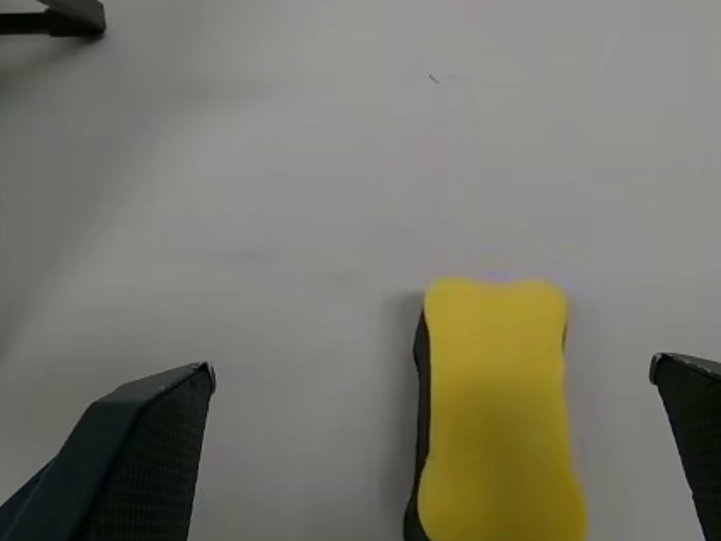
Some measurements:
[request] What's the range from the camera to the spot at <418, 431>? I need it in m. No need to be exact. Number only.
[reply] 0.16
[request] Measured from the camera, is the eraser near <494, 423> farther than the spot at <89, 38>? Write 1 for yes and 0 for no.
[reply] 0
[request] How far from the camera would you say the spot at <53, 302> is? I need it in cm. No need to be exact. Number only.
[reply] 18
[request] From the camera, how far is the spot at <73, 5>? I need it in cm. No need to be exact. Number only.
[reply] 21
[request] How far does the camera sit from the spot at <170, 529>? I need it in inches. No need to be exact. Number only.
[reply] 3
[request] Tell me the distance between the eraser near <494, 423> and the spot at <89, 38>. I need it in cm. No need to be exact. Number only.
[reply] 18
